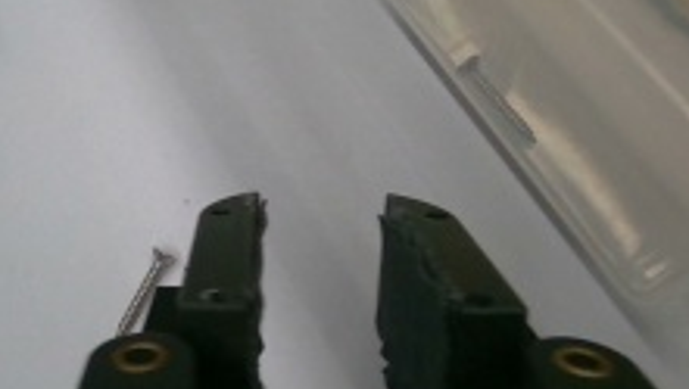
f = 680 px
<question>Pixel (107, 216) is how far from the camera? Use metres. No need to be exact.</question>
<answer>Around 0.18 metres.</answer>
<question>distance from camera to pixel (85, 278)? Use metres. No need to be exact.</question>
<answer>Close to 0.17 metres.</answer>
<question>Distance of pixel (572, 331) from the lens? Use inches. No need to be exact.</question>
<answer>Roughly 7 inches from the viewpoint.</answer>
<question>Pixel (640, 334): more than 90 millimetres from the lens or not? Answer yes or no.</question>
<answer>yes</answer>
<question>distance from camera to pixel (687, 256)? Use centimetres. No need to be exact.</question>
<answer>About 18 centimetres from the camera.</answer>
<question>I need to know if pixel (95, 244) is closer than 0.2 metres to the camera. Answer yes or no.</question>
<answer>yes</answer>
